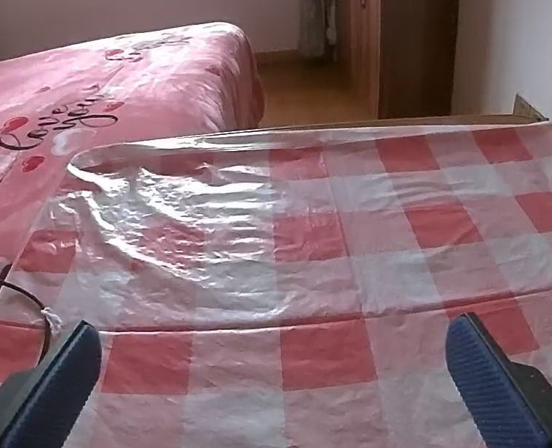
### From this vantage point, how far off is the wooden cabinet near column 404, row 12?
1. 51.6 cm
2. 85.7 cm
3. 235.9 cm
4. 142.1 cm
4

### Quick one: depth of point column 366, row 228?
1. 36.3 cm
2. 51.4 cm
1

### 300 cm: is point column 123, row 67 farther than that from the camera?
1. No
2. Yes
1

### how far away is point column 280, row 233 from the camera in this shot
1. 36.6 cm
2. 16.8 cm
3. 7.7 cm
1

